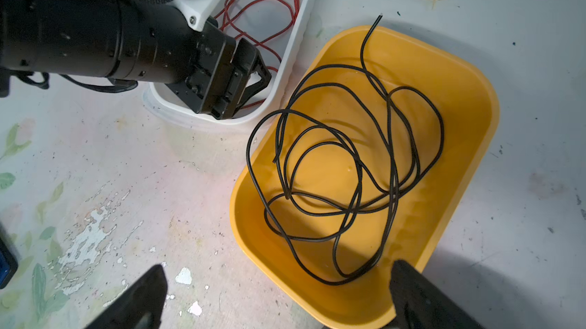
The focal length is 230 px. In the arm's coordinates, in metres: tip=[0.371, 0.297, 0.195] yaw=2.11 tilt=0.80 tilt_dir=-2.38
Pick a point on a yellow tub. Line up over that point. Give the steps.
Yellow tub: at (352, 308)
Spot straight below the gripper: (307, 242)
Gap right in the image ≈ 0.037 m
Gap up in the image ≈ -0.048 m
Image right, in the arm's axes = (cos(yaw), sin(yaw)) = (cos(2.11), sin(2.11)) = (-0.513, 0.858)
Image up, in the arm's axes = (-sin(yaw), cos(yaw)) = (-0.858, -0.513)
Move = gap right * image right + gap up * image up = 0.037 * (-0.513, 0.858) + (-0.048) * (-0.858, -0.513) = (0.022, 0.056) m
Goal = tip + move = (0.371, 0.297) + (0.022, 0.056) = (0.393, 0.353) m
Length of the move = sqrt(0.022^2 + 0.056^2) = 0.060 m
Already lined up (within 0.02 m)? 0.060 >= 0.02, so no
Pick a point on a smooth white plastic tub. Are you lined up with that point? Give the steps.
Smooth white plastic tub: at (264, 19)
Spot straight below the gripper: (307, 242)
Gap right in the image ≈ -0.051 m
Gap up in the image ≈ 0.285 m
Image right, in the arm's axes = (cos(yaw), sin(yaw)) = (cos(2.11), sin(2.11)) = (-0.513, 0.858)
Image up, in the arm's axes = (-sin(yaw), cos(yaw)) = (-0.858, -0.513)
Move = gap right * image right + gap up * image up = -0.051 * (-0.513, 0.858) + 0.285 * (-0.858, -0.513) = (-0.218, -0.190) m
Goal = tip + move = (0.371, 0.297) + (-0.218, -0.190) = (0.153, 0.107) m
Length of the move = sqrt((-0.218)^2 + (-0.190)^2) = 0.289 m
Lined up (within 0.02 m)? 0.289 >= 0.02, so no
